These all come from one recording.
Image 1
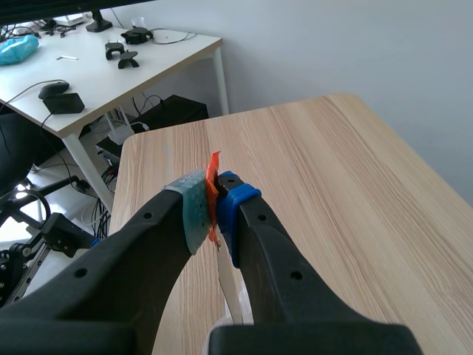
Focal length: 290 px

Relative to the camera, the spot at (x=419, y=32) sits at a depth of 725 millimeters.
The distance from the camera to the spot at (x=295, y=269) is 68 millimeters.
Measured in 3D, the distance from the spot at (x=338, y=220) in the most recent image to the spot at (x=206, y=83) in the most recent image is 978 millimeters.
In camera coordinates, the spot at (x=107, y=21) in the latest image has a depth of 1408 millimeters.
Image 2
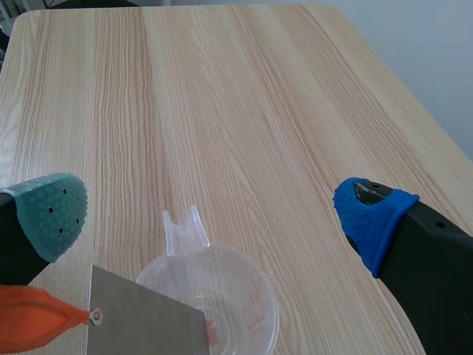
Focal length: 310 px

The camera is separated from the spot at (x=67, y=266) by 286 millimeters.
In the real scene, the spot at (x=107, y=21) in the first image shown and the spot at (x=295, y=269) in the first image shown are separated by 1691 millimeters, point to point.
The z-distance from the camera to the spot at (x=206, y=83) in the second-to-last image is 1275 millimeters.
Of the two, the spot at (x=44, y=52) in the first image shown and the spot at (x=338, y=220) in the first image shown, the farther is the spot at (x=44, y=52) in the first image shown.
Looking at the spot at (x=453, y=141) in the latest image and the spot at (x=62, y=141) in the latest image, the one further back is the spot at (x=453, y=141) in the latest image.
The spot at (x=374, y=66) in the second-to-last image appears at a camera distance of 840 millimeters.
